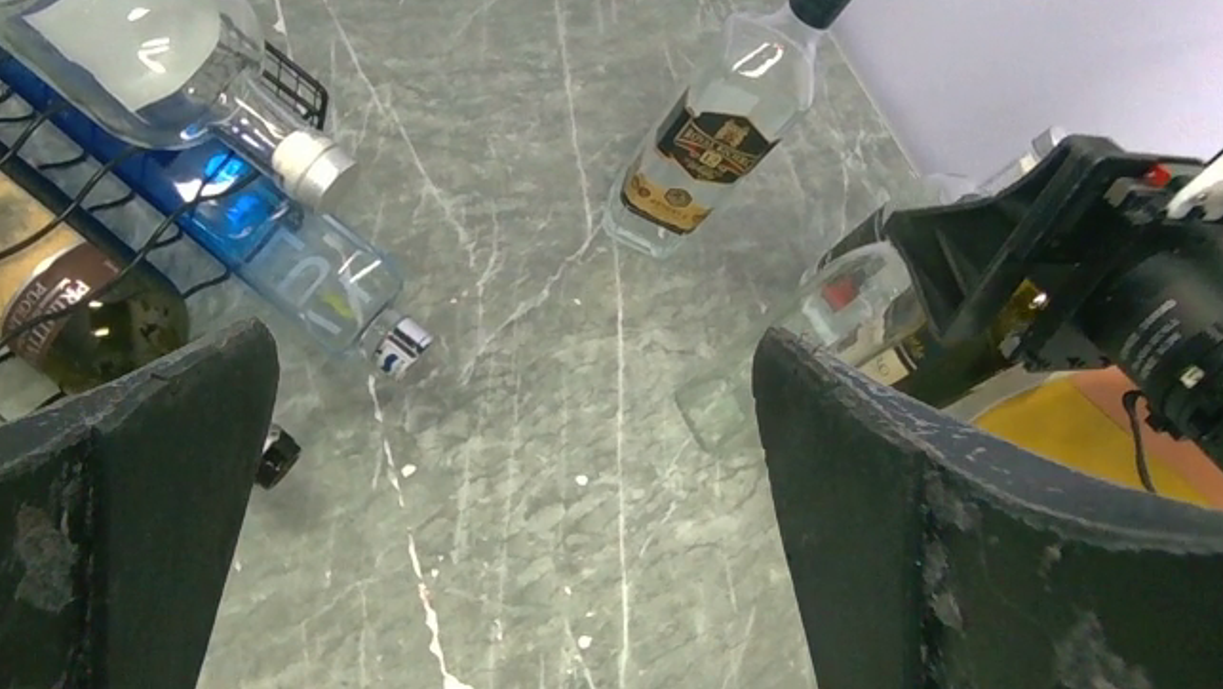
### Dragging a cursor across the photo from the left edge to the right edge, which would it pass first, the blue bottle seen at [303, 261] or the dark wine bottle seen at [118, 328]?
the dark wine bottle

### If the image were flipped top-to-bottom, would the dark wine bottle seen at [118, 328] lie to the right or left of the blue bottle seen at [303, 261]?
left

